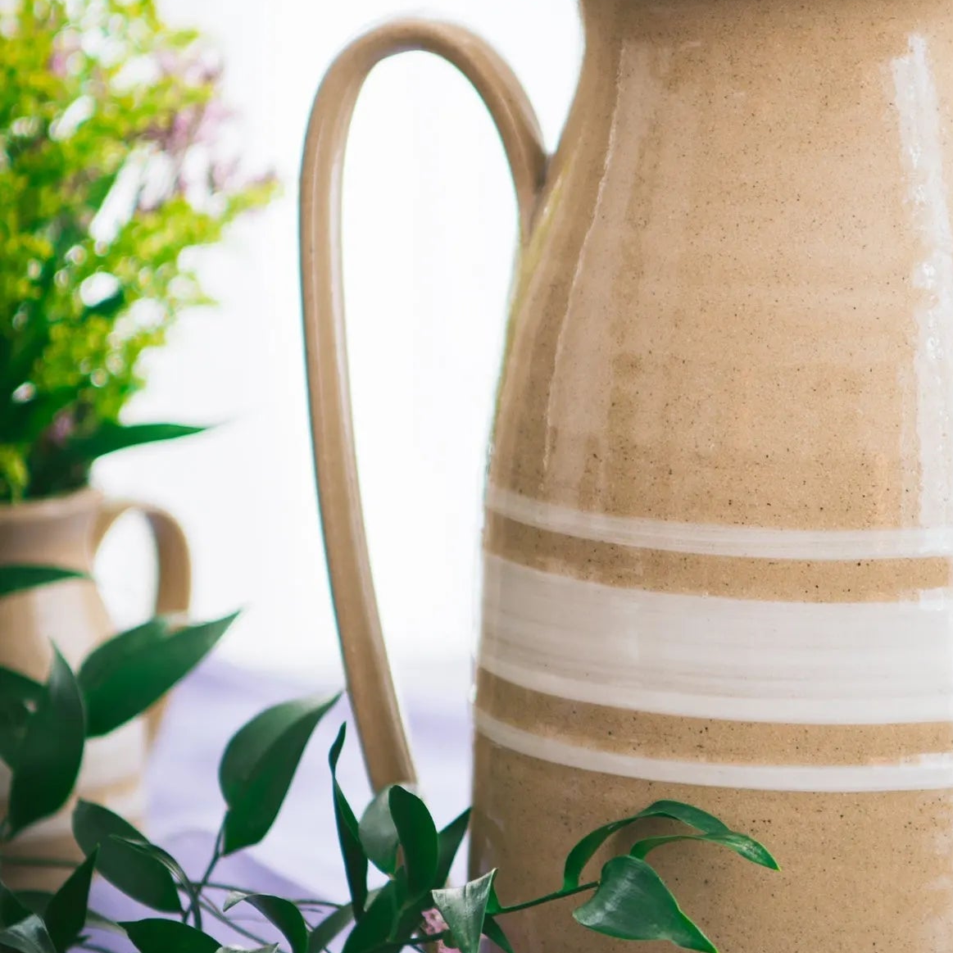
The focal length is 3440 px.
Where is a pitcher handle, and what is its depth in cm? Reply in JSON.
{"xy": [333, 342], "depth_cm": 73.4}
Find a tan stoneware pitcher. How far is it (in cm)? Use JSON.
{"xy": [813, 562], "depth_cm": 66.7}
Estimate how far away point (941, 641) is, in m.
0.670
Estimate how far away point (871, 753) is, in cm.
66.9
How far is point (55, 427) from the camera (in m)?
0.867
